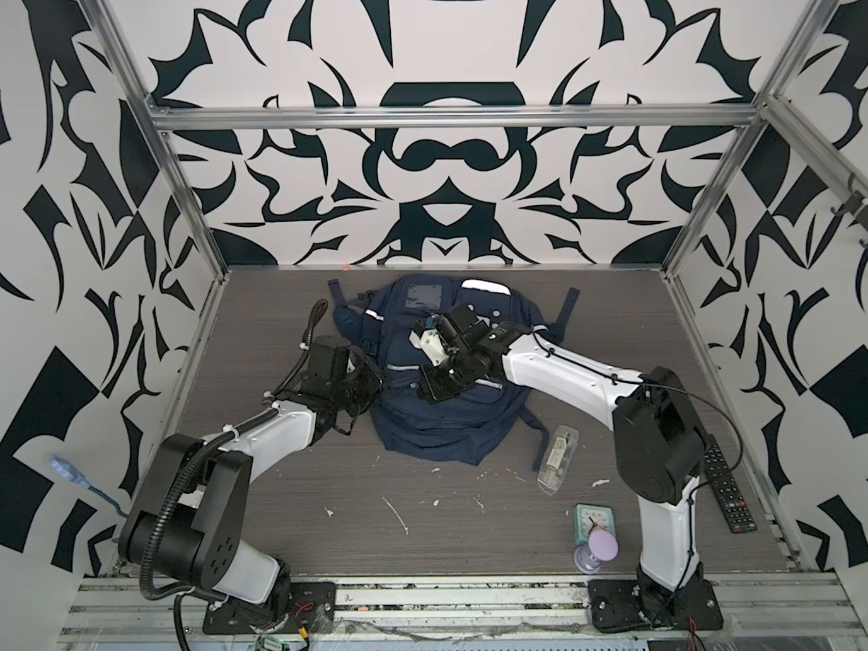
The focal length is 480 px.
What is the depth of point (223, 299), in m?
1.22
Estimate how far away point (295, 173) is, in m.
1.07
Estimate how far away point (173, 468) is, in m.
0.47
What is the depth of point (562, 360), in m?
0.61
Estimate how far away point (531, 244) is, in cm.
124.5
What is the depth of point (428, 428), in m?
0.89
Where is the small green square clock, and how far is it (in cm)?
(589, 518), 82.7 cm
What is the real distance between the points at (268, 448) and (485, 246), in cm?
84.2
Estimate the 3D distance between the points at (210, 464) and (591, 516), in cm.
64.4
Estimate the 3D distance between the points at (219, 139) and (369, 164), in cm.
32.2
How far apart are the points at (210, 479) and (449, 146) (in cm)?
82.3
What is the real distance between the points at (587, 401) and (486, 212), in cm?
69.8
